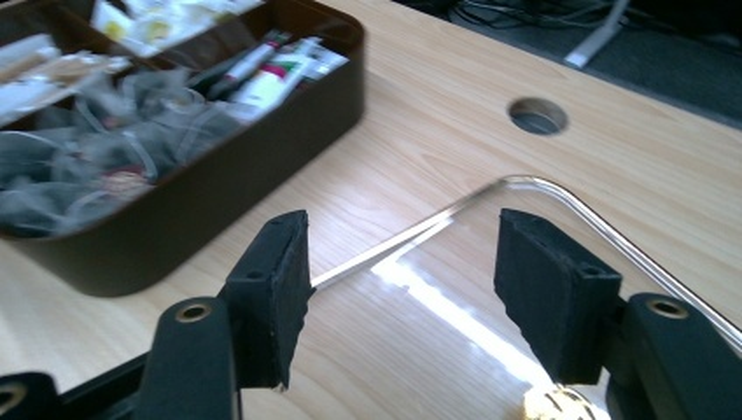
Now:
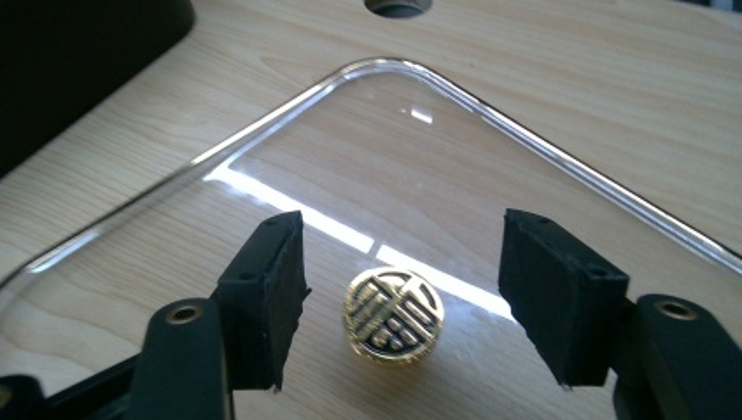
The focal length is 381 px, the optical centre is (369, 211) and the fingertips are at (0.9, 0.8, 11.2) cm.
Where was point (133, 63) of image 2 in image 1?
[321, 145]
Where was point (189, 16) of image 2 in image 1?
[361, 107]
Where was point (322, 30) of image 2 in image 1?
[474, 137]
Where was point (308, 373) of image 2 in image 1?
out of view
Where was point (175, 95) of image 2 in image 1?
[353, 178]
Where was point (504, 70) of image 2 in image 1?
[636, 202]
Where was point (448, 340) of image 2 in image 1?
out of view
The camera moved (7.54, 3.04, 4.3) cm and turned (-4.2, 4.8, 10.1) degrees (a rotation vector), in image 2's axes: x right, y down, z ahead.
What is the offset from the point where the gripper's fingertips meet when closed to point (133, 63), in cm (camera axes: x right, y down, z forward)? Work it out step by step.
In image 1: (321, 145)
Lens distortion: small
Corrected for the turn = (321, 145) rotated by (4.2, -4.8, -10.1) degrees = (274, 127)
Parallax in x = 274 - 133 = 141 px
Pixels from centre = 274 - 369 = -95 px
Depth = (focal length * move right - pixels from centre * move ahead) / parallax = (381 * 7.54 - (-95) * 4.3) / 141 = (2872.74 - (-408.5)) / 141 = 3281.24 / 141 = 23.3 cm
Right of the camera ≈ -14.6 cm
Down from the camera ≈ -9.1 cm
From the fingertips = (right, down, depth) - fingertips = (-14.6, -9.1, 23.3) - (0.9, 0.8, 11.2) = (-15.5, -9.9, 12.1) cm
If I closed now, would that point be between the fingertips? no
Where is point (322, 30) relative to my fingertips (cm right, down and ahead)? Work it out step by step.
In image 1: (474, 137)
Lens distortion: small
Corrected for the turn = (474, 137) rotated by (4.2, -4.8, -10.1) degrees = (425, 95)
Parallax in x = 425 - 322 = 103 px
Pixels from centre = 425 - 369 = 56 px
Depth = (focal length * move right - pixels from centre * move ahead) / parallax = (381 * 7.54 - 56 * 4.3) / 103 = (2872.74 - 240.8) / 103 = 2631.94 / 103 = 25.6 cm
Right of the camera = (x - centre x) * depth / focal length = (322 - 369) * 25.6 / 381 = -3.2 cm
Down from the camera = (y - centre y) * depth / focal length = (30 - 211) * 25.6 / 381 = -12.2 cm
From the fingertips = (right, down, depth) - fingertips = (-3.2, -12.2, 25.6) - (0.9, 0.8, 11.2) = (-4.1, -13.0, 14.4) cm
If I closed now, would that point be between the fingertips? no
